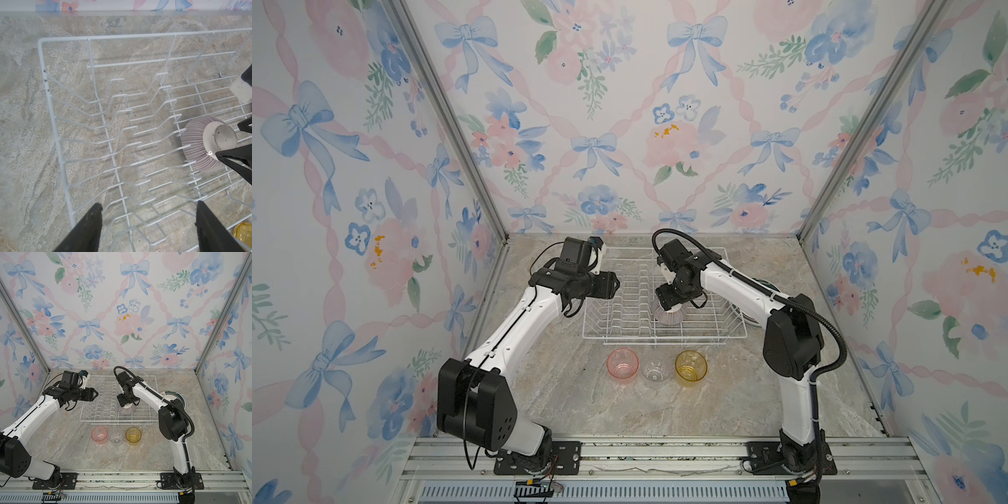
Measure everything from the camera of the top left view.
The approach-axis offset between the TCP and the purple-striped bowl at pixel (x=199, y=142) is 16.2 centimeters.
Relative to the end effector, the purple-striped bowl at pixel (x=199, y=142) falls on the right.
